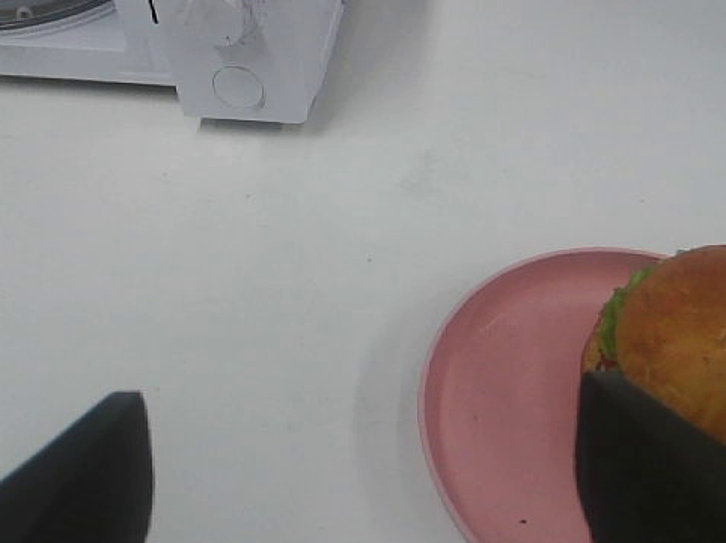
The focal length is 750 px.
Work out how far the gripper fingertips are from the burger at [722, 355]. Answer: roughly 22.6 centimetres
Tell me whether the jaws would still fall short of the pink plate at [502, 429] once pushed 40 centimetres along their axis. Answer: no
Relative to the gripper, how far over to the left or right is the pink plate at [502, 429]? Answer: right: 8.0 centimetres
